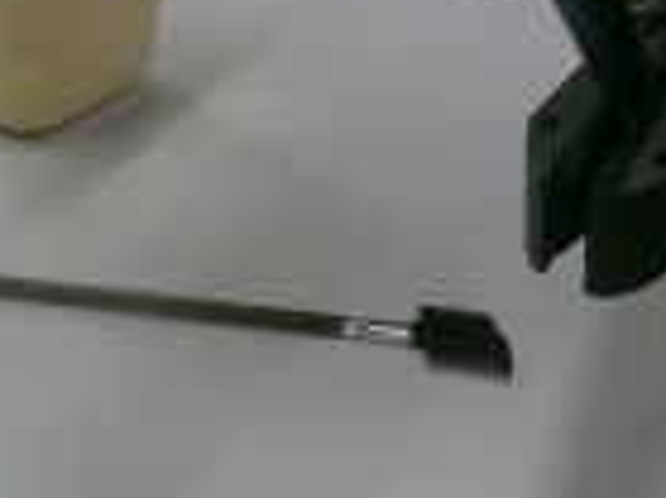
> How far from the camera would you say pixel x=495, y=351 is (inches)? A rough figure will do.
12
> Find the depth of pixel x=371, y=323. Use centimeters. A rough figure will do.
31
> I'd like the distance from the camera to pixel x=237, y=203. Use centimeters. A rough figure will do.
35
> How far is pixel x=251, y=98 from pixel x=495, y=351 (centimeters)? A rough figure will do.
15
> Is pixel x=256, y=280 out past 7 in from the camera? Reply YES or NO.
YES
